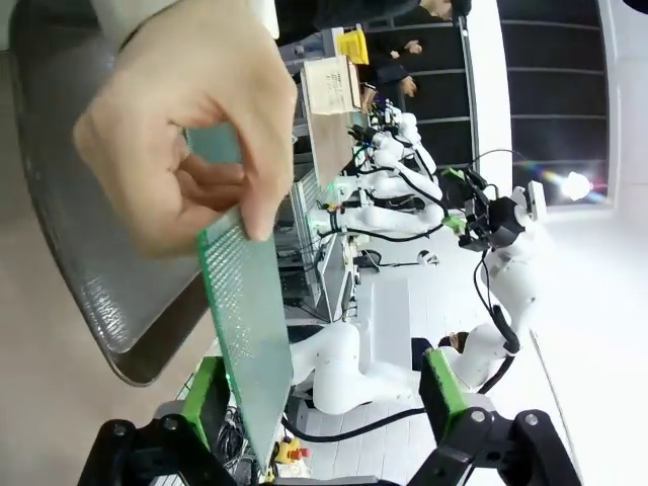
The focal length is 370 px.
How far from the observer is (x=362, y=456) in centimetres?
244.1

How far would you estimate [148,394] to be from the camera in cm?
51.7

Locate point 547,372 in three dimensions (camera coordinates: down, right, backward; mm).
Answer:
(1042, 1868, -2554)

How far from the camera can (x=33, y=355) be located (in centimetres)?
32.0

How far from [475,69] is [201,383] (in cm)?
487.0

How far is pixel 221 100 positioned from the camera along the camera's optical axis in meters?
0.136

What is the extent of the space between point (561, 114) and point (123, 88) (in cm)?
531.0

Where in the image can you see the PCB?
(248,333)

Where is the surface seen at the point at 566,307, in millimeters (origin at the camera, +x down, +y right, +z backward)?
(588, 2398, -3047)

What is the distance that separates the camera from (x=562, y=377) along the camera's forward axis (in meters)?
2.450

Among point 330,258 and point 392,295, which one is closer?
point 330,258

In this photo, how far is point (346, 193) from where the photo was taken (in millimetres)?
2580

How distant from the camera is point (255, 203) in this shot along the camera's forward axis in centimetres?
15.9

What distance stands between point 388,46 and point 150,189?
4.712 m

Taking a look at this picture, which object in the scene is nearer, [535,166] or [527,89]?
[527,89]

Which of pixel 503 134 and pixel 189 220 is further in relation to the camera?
pixel 503 134

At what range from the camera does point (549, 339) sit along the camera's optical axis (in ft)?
9.248
